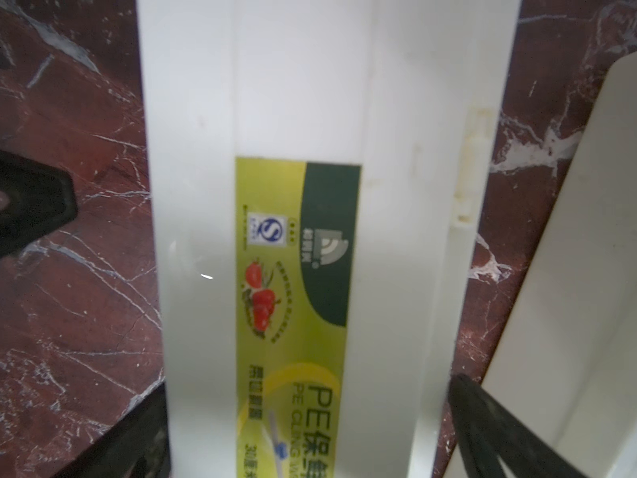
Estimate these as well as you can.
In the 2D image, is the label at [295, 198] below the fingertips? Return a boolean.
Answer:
False
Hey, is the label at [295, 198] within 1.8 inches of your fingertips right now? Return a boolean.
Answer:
False
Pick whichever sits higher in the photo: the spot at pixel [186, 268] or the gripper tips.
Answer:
The spot at pixel [186, 268]
